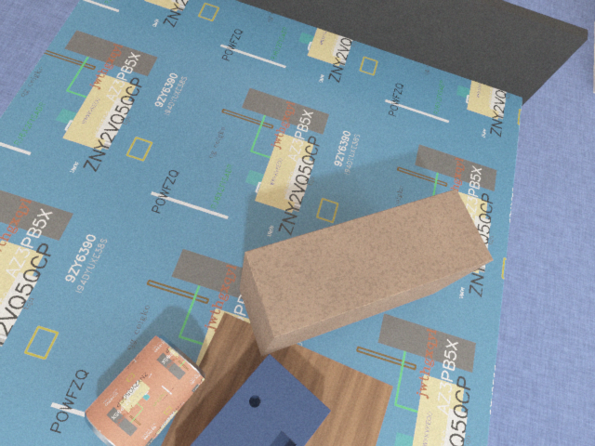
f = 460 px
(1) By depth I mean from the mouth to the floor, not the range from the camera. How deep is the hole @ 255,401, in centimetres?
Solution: 1.4 centimeters
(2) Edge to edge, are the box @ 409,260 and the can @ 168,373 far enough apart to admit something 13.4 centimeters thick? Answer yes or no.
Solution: no
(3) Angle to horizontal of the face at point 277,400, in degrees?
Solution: 0 deg
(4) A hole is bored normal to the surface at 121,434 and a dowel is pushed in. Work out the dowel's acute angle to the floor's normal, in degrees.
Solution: 19 deg
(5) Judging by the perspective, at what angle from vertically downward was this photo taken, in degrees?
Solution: 24 deg
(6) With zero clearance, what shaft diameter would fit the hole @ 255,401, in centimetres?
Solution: 1.3 centimeters
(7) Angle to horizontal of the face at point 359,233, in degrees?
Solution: 0 deg
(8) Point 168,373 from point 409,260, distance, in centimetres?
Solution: 27.6 centimeters
